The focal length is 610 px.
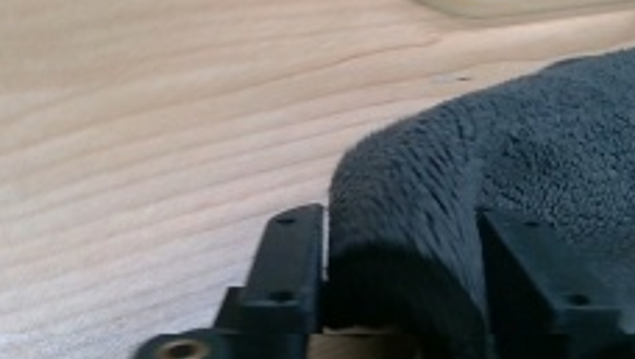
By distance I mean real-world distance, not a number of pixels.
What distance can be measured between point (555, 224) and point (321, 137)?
0.283 ft

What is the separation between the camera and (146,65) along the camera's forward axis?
0.606 feet

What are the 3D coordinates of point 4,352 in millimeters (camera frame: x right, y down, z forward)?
(-64, 36, 124)

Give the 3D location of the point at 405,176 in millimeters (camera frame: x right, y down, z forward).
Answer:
(15, 0, 103)

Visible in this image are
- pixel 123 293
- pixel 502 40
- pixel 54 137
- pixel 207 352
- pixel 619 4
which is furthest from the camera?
pixel 619 4

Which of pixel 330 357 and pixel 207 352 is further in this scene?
pixel 330 357

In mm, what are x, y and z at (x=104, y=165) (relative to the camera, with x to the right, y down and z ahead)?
(-55, -3, 159)

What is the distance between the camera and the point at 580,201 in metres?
0.118

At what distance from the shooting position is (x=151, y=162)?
16.3 centimetres

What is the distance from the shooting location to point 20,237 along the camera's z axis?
14.1 centimetres

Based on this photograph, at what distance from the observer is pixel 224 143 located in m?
0.173

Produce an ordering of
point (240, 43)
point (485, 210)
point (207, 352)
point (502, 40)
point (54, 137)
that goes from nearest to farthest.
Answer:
point (207, 352) < point (485, 210) < point (54, 137) < point (240, 43) < point (502, 40)

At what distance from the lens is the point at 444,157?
110 mm

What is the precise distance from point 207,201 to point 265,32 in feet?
0.245

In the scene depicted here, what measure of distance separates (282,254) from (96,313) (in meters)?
0.066

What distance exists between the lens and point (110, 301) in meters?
0.136

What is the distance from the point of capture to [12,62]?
173 millimetres

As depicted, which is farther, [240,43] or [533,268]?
[240,43]

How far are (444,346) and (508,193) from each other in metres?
0.038

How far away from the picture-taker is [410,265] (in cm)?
9.0

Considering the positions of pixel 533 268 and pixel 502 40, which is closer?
pixel 533 268

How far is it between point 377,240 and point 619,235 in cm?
6.0

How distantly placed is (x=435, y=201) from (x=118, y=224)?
0.279ft
